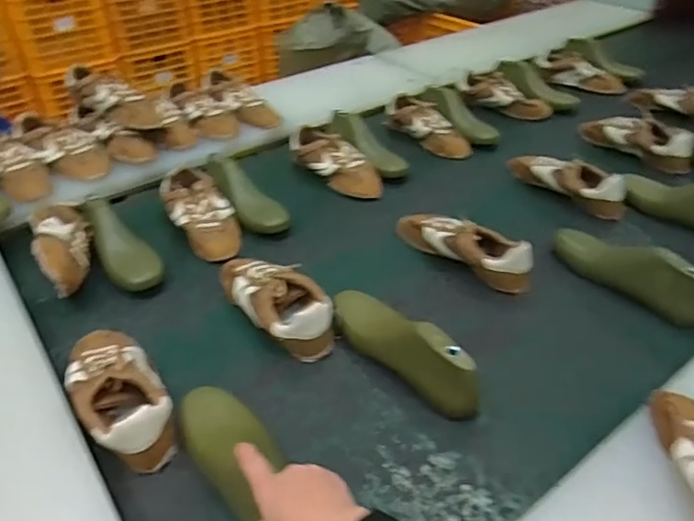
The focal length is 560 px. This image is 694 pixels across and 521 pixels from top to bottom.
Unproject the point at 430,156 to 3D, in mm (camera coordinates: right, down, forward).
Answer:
(174, -219, 1175)

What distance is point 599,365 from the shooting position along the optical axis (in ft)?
2.612

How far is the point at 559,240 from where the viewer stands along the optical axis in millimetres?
880

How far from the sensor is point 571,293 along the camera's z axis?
845mm

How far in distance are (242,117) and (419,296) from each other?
589 millimetres

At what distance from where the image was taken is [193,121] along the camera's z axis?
112.5 cm

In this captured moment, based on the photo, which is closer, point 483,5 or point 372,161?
point 372,161

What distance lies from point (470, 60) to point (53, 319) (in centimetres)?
127.9

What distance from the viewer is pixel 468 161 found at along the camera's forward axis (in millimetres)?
1141

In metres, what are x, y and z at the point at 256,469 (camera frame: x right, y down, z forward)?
(-0.076, 0.176, 0.471)

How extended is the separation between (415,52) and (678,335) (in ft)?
3.851

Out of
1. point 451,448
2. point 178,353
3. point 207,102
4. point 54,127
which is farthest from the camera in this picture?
point 207,102

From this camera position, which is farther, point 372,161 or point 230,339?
point 372,161

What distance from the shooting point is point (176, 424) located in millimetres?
613

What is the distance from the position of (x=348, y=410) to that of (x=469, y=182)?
1.920ft

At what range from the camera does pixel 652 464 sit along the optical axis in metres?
0.516

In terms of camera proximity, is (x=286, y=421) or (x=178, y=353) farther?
(x=178, y=353)

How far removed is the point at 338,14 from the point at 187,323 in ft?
5.649

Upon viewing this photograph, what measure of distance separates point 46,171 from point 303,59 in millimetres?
979

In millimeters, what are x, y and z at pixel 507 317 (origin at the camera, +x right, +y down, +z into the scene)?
(208, 75, 728)

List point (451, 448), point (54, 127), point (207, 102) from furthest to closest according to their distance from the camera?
point (207, 102) → point (54, 127) → point (451, 448)

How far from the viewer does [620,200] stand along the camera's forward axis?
0.936 meters

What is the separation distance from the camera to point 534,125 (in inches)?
50.85
